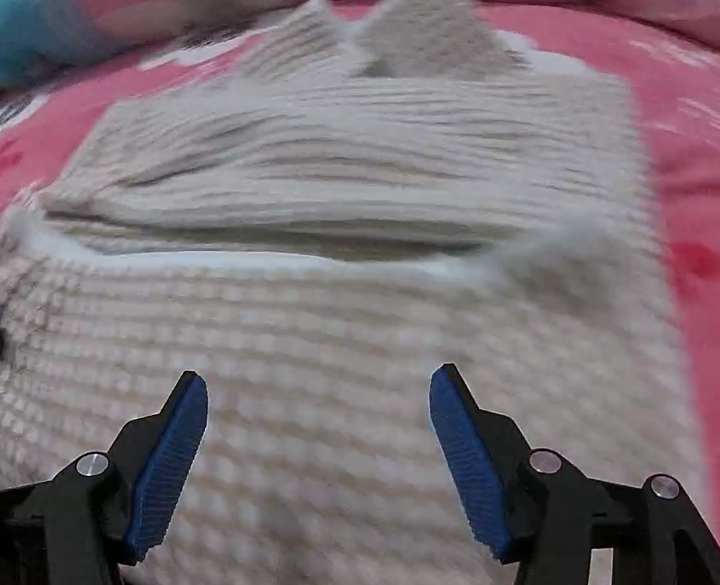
Depth to the surface at (134, 150), please. No need to be exact.
Answer: I'd estimate 286 mm.
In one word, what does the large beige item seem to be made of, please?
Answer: Yarn
Which is at less depth: the surface at (113, 176) or the surface at (447, 356)?
Answer: Looks like the surface at (447, 356).
Which has the larger depth value, the knitted sweater near (322, 297) or the surface at (456, 384)?
Answer: the knitted sweater near (322, 297)
Where along the depth axis is the surface at (625, 132), counting from the camera? No need to be exact.
Answer: 227 mm, roughly.
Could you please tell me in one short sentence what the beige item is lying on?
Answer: The beige knitted item is lying on a pink patterned cloth.
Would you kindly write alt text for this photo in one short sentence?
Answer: A gripper with two blue-padded fingers hovers over a beige garment spread on pink patterned fabric.
